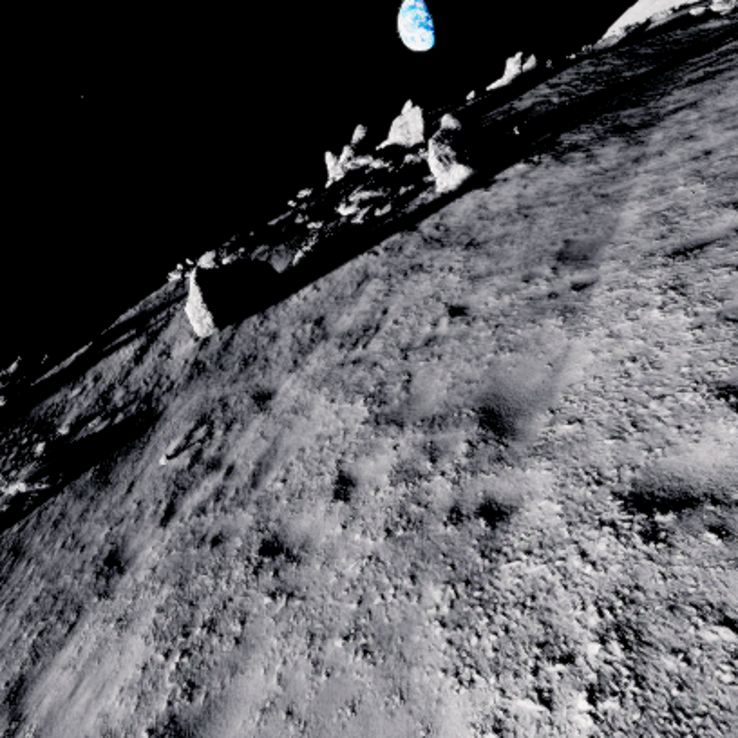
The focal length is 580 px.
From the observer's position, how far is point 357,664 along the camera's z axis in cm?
432

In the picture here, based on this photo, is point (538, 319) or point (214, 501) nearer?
point (538, 319)

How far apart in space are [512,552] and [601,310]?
11.8 feet

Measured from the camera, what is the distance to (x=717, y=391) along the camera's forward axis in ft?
14.4

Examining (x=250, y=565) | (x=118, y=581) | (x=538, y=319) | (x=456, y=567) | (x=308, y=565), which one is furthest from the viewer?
(x=118, y=581)

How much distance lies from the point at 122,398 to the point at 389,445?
39.9 feet

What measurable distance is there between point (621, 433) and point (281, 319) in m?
12.3

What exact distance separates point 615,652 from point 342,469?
4.35 meters

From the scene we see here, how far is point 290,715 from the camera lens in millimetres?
4271

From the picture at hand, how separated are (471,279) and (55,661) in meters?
8.59

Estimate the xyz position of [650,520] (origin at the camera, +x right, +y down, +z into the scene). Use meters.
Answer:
(1.72, 0.91, 3.76)

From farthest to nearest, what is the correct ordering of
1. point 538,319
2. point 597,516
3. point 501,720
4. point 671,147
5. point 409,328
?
point 671,147
point 409,328
point 538,319
point 597,516
point 501,720

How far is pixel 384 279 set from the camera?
1437 cm

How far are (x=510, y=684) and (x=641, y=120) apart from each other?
52.3 feet

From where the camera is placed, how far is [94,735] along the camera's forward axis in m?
5.44

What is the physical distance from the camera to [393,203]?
21055mm

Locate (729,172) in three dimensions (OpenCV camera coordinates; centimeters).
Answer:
(501, -277, 822)

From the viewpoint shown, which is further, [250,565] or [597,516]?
[250,565]

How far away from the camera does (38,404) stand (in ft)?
65.5

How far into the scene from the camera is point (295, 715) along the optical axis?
4.24 m

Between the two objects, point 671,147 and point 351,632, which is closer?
point 351,632

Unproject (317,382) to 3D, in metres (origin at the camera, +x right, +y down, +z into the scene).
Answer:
(-0.98, 0.22, 10.68)

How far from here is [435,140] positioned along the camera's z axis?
799 inches
